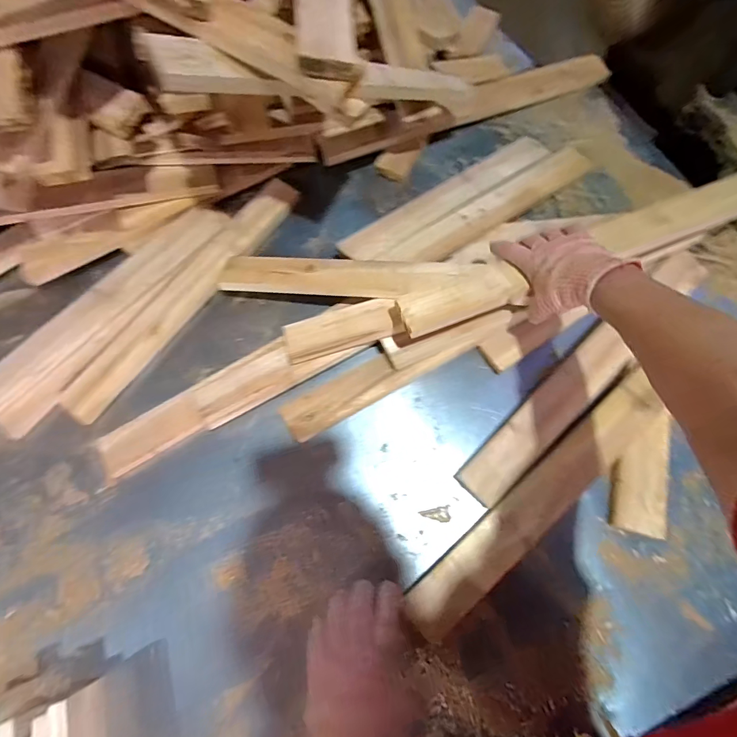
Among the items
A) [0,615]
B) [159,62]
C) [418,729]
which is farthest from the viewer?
[0,615]

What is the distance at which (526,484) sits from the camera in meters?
0.523

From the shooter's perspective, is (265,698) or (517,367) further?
(517,367)

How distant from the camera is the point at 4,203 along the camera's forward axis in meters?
0.585

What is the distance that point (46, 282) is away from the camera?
2.126 ft

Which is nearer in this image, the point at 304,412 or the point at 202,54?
the point at 202,54

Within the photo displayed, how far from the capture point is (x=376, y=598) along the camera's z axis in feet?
1.443

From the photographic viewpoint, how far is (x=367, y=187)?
0.731 meters

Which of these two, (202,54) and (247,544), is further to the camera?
(247,544)

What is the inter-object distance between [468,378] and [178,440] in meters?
0.446

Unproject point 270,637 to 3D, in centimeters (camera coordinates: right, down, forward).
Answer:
(-12.3, 34.0, 49.0)

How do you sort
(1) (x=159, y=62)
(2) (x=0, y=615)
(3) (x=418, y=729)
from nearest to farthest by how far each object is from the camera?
(1) (x=159, y=62), (3) (x=418, y=729), (2) (x=0, y=615)

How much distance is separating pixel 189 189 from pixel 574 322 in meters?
0.684

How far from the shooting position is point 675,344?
0.334 meters

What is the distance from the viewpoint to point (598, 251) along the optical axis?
1.533 feet

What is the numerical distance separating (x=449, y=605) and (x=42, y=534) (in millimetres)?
560

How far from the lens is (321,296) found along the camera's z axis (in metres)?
0.594

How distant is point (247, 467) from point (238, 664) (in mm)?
237

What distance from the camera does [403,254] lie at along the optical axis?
61.9cm

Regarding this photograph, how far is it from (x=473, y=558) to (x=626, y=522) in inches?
8.63

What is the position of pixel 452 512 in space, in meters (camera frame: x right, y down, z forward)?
(0.116, 0.199, 0.537)

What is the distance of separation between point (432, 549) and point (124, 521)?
0.422 metres

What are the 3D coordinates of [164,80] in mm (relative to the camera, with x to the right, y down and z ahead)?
(-209, -294, 397)
